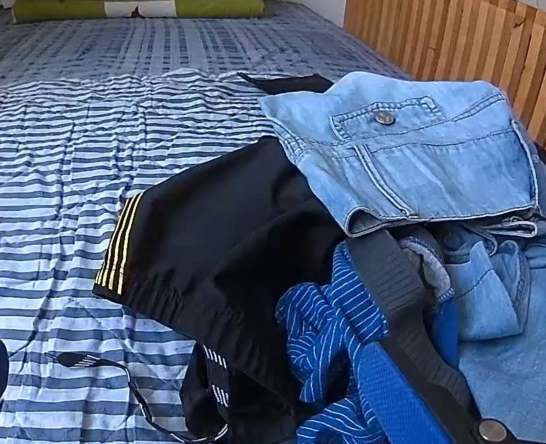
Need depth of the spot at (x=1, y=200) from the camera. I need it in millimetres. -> 389 millimetres
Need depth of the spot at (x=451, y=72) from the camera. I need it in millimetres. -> 854 millimetres
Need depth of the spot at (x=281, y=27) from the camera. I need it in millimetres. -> 1230 millimetres
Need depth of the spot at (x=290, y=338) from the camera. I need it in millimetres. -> 270 millimetres
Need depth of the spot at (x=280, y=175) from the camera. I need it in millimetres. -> 322 millimetres
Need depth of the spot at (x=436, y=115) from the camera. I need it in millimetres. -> 371 millimetres
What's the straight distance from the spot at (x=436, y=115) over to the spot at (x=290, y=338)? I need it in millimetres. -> 248 millimetres
